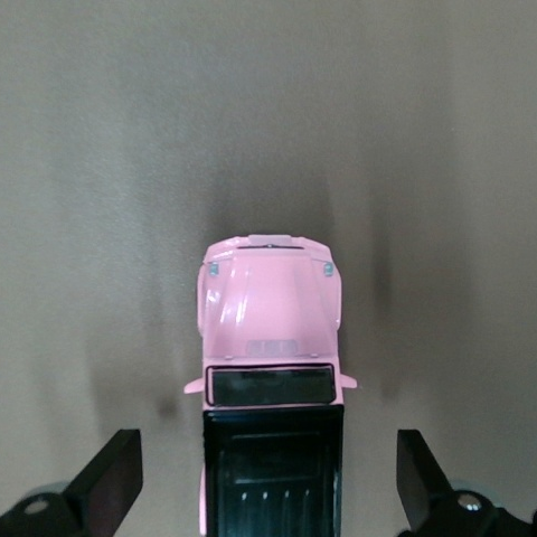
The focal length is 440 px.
[request] Distance of the pink jeep toy at (273,380) from the gripper fingertips (cm)? Number only.
[reply] 4.1
